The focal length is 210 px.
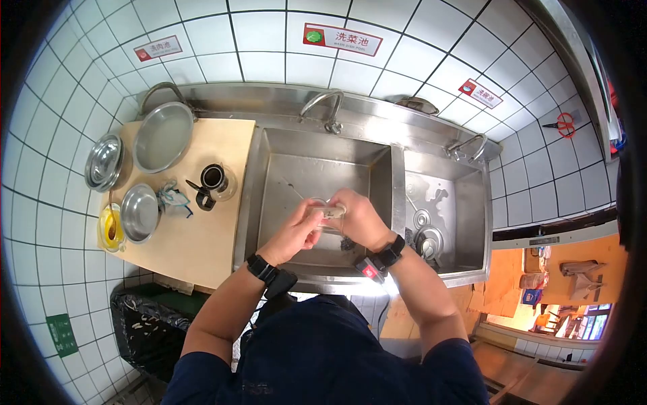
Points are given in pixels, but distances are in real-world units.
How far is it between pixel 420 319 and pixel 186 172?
808 millimetres

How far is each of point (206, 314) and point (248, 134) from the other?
23.10 inches

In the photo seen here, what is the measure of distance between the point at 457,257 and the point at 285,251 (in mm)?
1010

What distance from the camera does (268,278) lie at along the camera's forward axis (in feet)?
1.191

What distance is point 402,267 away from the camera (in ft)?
1.114

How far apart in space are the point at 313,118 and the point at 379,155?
334 millimetres

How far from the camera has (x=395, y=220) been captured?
2.307ft

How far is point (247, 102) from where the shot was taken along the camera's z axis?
722 millimetres

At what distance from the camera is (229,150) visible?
0.655 m

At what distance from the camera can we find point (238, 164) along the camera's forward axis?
648 mm

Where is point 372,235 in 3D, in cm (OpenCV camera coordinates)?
(10.0, 6.7, 36.7)

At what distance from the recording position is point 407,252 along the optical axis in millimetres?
352

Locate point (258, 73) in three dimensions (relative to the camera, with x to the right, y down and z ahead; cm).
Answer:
(-20.6, -43.5, 60.4)

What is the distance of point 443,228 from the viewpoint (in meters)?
0.960

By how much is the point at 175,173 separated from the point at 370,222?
2.246 ft

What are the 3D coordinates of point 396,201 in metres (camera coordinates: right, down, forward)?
(0.284, 0.009, 0.717)

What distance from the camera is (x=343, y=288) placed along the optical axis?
1430 mm

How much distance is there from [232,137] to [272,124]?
158mm
